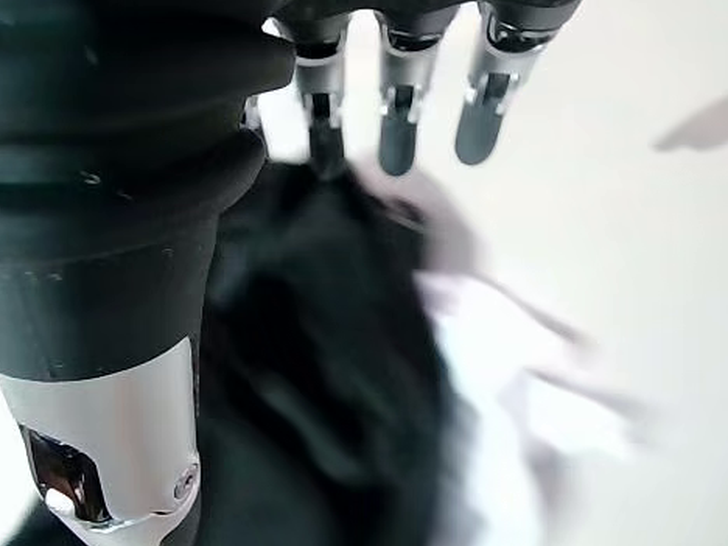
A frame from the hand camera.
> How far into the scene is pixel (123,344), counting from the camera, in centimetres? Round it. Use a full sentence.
Pixel (123,344) appears at a camera distance of 6 centimetres.
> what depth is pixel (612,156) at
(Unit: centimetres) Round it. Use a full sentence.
Looking through the camera, pixel (612,156) is about 28 centimetres away.
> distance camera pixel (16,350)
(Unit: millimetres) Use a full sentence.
The estimated depth of pixel (16,350) from the camera is 56 millimetres.
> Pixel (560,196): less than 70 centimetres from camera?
yep
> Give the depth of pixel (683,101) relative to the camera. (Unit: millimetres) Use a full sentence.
Pixel (683,101) appears at a camera distance of 279 millimetres.
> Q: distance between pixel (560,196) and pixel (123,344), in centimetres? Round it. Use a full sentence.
distance from pixel (560,196) to pixel (123,344) is roughly 27 centimetres
